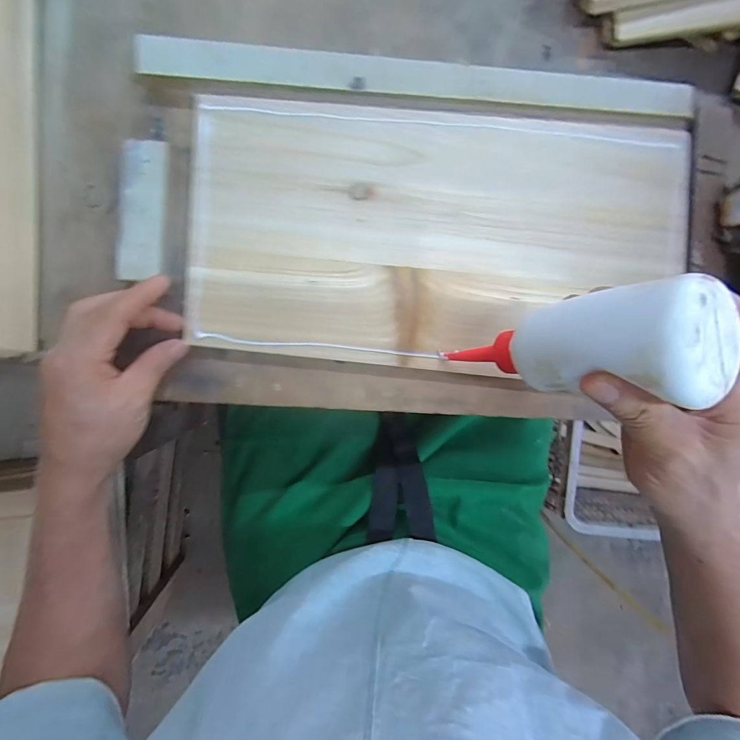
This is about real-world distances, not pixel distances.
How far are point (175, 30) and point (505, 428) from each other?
482 millimetres

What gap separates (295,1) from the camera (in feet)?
1.004

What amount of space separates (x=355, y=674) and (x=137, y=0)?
0.498 m

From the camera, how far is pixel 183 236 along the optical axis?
0.986 ft

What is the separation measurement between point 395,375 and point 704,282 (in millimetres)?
204

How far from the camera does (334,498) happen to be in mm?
381

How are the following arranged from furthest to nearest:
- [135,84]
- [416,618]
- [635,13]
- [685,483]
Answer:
[635,13] → [135,84] → [416,618] → [685,483]

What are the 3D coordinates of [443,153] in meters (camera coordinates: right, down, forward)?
(0.061, -0.179, 0.319)

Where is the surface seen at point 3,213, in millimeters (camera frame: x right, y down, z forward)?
(-269, -115, 282)

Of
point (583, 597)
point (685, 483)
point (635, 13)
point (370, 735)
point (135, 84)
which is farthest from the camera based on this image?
point (583, 597)

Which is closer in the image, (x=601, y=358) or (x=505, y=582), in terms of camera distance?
(x=601, y=358)

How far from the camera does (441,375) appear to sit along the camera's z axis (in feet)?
1.066

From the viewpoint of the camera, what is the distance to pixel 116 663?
0.973 ft

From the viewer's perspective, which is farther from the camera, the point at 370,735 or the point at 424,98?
the point at 424,98

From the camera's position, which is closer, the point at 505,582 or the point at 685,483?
the point at 685,483

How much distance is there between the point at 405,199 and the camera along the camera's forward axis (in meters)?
0.320

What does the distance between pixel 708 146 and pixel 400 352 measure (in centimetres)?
34.3

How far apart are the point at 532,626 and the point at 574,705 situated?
126 millimetres

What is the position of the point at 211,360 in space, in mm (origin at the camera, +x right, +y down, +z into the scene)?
(-127, -8, 308)

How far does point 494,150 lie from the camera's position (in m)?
0.322

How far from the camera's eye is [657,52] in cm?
36.4

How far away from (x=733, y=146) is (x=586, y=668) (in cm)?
128.1

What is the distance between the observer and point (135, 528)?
0.704 meters
